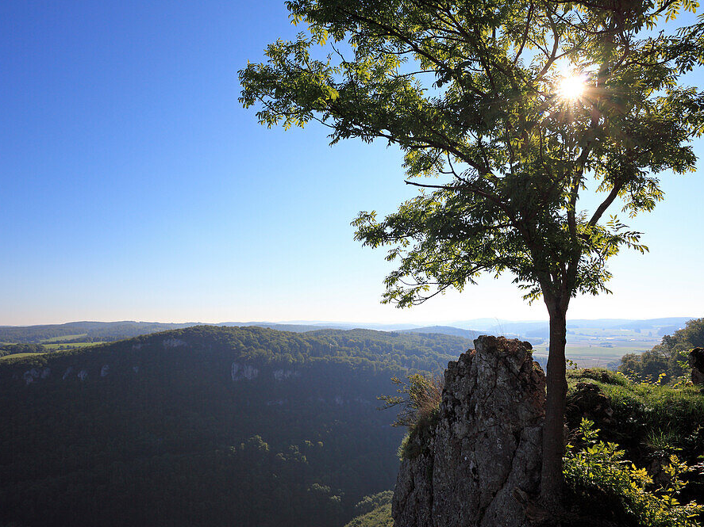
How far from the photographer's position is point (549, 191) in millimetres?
4783

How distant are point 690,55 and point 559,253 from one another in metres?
3.36

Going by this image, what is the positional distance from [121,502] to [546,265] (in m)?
112

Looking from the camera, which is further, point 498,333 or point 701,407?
point 498,333

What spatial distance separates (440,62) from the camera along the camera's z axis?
561 centimetres

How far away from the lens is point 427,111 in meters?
5.60

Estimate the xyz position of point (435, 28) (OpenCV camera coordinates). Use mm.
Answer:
(1393, -3923, 5458)

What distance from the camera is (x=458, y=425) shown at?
757 cm

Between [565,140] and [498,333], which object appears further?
[498,333]

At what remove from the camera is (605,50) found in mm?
4413

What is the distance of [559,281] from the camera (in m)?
5.30

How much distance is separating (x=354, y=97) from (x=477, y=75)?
8.33 ft

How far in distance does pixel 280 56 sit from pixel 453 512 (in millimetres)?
9695

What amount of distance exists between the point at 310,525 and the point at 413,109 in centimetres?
9770

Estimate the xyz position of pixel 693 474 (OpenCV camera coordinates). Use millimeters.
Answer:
(5611, 3468, 5273)

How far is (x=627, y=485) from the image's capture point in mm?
4996

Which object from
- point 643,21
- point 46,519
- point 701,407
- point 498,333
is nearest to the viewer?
point 643,21

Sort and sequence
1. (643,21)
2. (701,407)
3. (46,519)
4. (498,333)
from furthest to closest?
(46,519) → (498,333) → (701,407) → (643,21)

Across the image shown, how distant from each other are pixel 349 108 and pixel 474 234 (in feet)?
9.43

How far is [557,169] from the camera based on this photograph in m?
4.65

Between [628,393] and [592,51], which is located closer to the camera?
[592,51]

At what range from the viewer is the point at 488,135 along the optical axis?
544cm

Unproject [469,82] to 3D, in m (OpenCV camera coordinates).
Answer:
(1.91, -2.94, 5.31)
